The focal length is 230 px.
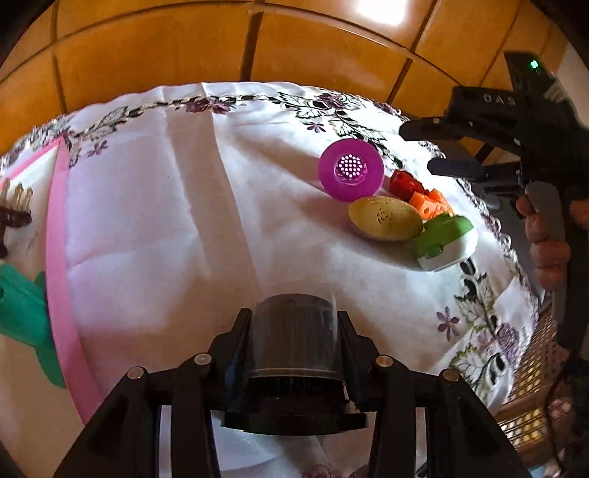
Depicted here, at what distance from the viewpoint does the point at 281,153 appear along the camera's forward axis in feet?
0.699

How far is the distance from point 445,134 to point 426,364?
0.161 meters

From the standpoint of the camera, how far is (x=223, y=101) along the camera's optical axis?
0.256 metres

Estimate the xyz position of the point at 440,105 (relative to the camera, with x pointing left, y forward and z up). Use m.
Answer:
(-0.459, 0.533, 0.434)

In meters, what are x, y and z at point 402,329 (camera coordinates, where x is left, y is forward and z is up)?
(-0.072, 0.134, -0.059)

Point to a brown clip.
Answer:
(8,214)

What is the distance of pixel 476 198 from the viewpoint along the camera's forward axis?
0.302 metres

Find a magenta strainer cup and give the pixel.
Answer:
(351,169)

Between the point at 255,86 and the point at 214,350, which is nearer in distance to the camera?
the point at 214,350

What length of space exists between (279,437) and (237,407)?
0.148 feet

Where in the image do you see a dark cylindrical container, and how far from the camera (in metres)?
(294, 330), 0.084 metres

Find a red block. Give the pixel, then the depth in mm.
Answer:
(405, 183), 217 mm

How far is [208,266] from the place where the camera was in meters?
0.127

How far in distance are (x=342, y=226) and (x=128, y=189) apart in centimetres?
17.1

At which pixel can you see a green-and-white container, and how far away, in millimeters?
(443, 241), 144 millimeters

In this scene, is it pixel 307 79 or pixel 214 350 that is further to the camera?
pixel 307 79

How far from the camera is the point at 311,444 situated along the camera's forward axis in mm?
81

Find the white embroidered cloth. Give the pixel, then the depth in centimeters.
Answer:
(174, 219), 14.0 centimeters

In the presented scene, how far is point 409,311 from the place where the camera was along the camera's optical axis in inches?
5.66

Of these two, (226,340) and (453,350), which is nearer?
(226,340)

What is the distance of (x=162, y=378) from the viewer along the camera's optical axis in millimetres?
62

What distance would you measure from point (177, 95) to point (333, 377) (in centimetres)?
36.4

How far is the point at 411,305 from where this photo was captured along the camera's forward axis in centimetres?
14.7
